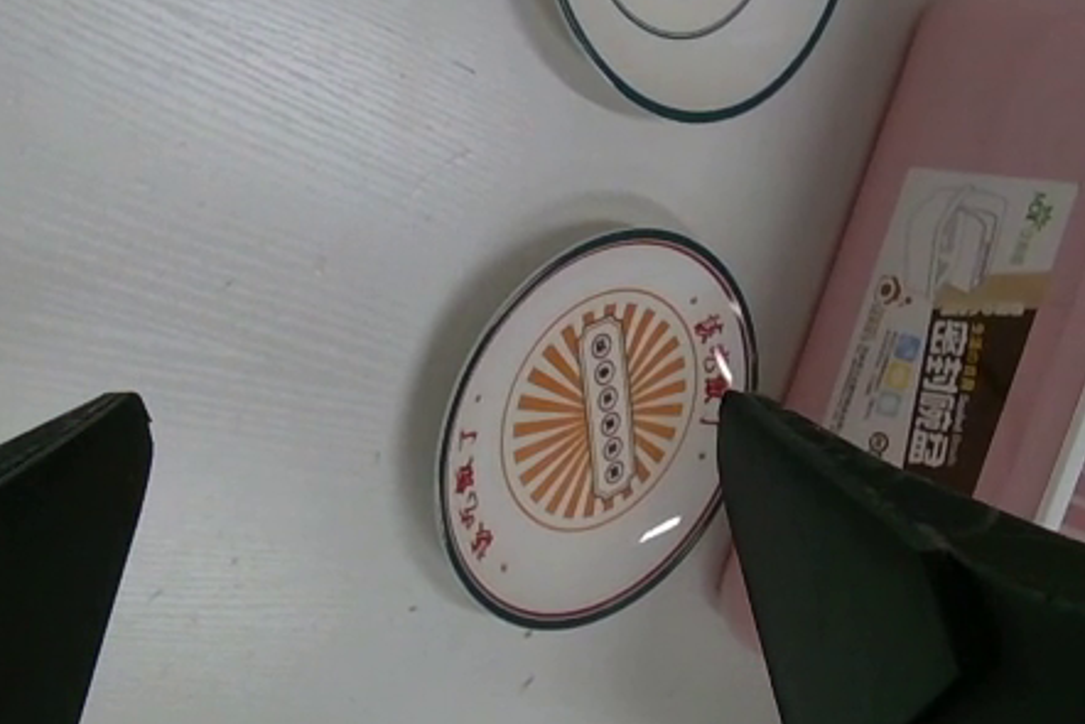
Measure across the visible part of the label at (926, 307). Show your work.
Physical size: about 7.4 cm
Endpoints: (870, 289), (1024, 340)
Size in the image = sqrt((1024 - 870)^2 + (340 - 289)^2) = 162 px
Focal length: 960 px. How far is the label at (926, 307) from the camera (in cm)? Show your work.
Depth = focal length * physical size / size in the image = 960 * 7.4 / 162 = 43.9 cm
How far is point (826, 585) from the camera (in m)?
0.107
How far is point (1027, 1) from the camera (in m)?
0.438
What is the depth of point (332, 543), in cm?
36.2
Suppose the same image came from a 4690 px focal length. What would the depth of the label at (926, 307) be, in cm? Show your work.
Depth = focal length * physical size / size in the image = 4690 * 7.4 / 162 = 214.2 cm
